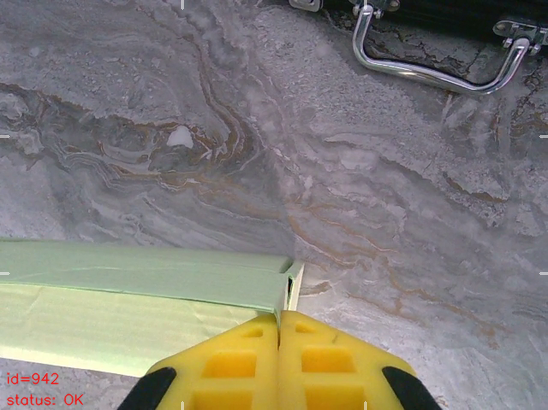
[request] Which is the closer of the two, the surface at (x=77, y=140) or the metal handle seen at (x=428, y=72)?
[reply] metal handle seen at (x=428, y=72)
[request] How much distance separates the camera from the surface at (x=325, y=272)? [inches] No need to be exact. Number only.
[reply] 8
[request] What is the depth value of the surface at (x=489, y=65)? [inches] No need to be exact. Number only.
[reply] 9
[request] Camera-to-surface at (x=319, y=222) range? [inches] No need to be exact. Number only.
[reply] 9
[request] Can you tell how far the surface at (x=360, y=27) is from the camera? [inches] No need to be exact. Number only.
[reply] 9
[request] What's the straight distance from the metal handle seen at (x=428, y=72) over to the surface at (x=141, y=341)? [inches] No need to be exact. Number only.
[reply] 9
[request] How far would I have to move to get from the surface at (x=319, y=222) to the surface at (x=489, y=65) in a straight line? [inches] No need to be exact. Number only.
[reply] 6
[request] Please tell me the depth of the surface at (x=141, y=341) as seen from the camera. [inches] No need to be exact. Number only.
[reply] 5
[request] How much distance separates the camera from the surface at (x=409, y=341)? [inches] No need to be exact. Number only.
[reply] 8
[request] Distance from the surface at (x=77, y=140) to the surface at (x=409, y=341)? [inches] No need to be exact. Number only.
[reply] 11
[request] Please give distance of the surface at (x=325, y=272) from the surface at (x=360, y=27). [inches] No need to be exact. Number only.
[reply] 7
